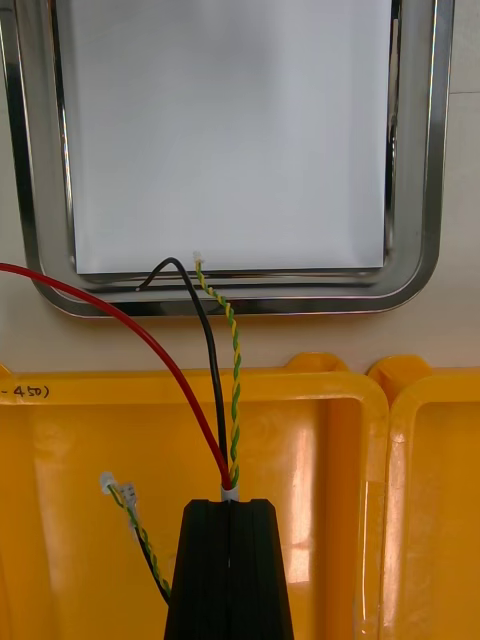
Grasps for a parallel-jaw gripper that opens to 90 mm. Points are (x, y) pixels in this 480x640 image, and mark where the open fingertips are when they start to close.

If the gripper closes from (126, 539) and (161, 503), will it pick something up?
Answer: Yes

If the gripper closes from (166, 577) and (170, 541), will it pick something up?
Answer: Yes

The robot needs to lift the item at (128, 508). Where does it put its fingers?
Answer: [[128, 531], [158, 507]]

